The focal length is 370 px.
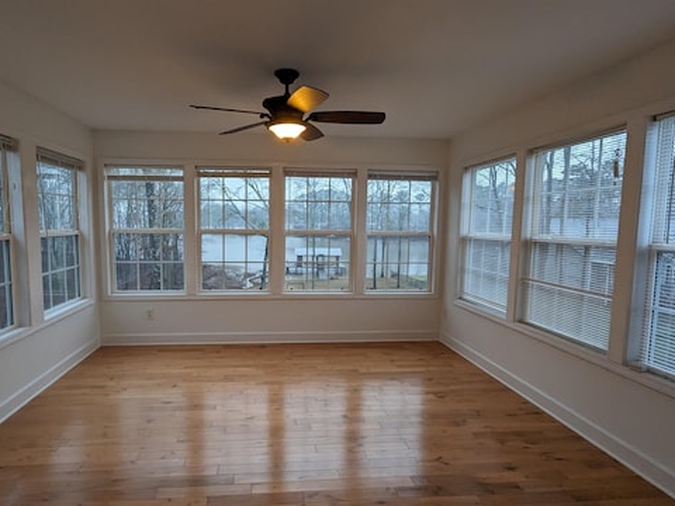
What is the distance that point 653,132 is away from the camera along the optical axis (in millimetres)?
2353

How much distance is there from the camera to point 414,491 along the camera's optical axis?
205 centimetres

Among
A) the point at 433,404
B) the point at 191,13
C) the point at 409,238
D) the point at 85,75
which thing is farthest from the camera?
the point at 409,238

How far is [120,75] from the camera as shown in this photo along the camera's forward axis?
2.39m

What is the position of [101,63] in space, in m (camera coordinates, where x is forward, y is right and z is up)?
(2.21, -1.51, 1.21)

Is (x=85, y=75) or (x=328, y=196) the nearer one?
(x=85, y=75)

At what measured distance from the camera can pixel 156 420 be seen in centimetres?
251

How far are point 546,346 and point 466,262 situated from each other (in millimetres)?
1423

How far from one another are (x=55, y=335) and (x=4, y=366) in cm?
65

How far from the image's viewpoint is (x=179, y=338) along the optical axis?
4.09 metres

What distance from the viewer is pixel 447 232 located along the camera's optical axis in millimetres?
4599

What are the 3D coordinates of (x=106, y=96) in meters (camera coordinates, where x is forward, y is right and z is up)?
(2.77, -1.86, 1.26)

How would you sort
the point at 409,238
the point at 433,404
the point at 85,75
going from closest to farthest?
the point at 85,75 < the point at 433,404 < the point at 409,238

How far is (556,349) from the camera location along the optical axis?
299 centimetres

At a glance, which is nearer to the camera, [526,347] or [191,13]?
[191,13]

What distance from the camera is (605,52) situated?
2358mm

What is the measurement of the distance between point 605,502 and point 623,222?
5.13 ft

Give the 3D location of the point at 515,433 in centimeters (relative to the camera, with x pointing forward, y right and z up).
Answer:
(270, 120, -124)

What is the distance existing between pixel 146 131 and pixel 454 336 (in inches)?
162

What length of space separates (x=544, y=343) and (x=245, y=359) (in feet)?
8.75

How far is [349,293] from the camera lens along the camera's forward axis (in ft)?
14.8

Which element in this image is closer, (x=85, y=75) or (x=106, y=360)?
(x=85, y=75)

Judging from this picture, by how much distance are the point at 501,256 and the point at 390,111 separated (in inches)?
68.0
